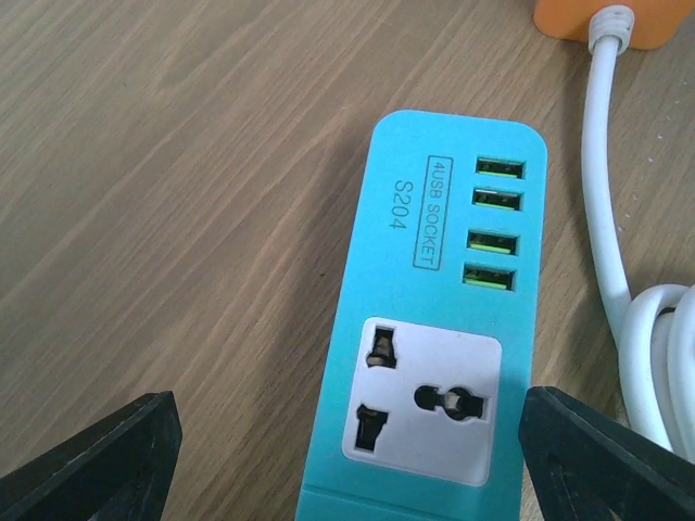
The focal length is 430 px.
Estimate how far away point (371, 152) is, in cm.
12.0
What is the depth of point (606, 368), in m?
0.127
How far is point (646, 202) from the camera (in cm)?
14.0
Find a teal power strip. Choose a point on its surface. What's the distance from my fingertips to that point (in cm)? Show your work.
Where the fingertips would meet: at (349, 417), depth ≈ 9.5 cm
Teal power strip: at (428, 373), depth ≈ 10.1 cm
Forward = object depth − fingertip depth = 10.1 − 9.5 = 0.6 cm
Right of the fingertips ≈ 1.9 cm
Down from the fingertips ≈ -0.8 cm
Total distance = √(forward² + right² + down²) = √(0.6² + 1.9² + (-0.8)²) = 2.1 cm
